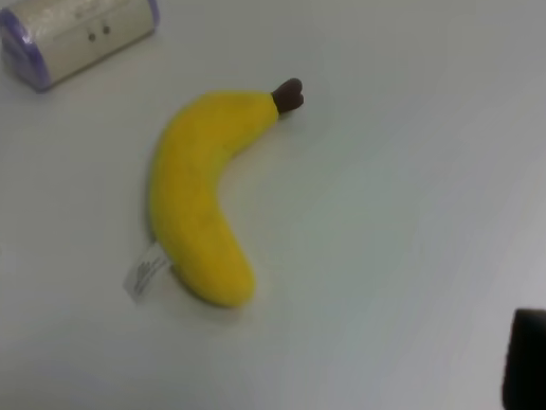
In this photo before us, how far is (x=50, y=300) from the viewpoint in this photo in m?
0.411

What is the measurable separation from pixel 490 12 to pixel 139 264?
1.210ft

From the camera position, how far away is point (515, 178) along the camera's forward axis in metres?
0.463

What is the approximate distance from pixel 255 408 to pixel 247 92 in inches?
8.66

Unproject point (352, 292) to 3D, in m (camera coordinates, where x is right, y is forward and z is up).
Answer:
(0.051, 0.412, -0.056)

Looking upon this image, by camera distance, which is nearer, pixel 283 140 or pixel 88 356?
pixel 88 356

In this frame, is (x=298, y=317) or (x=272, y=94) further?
(x=272, y=94)

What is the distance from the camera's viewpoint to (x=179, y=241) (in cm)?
39.1

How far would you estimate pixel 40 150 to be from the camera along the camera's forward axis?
48.0cm

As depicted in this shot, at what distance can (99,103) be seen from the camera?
0.507 m

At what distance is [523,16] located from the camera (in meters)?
0.560

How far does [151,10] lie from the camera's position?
526mm

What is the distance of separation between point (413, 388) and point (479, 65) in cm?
27.9

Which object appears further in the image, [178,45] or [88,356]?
[178,45]

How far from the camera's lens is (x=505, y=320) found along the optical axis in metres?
0.400

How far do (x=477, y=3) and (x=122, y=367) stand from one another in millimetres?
422

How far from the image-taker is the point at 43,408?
372 millimetres

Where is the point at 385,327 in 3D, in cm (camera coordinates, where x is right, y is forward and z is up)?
(7.0, 39.8, -7.6)

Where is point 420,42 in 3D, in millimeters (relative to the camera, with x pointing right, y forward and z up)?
(122, 542, 133)

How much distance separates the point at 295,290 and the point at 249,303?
3.1 cm

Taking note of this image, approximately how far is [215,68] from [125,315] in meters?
0.222
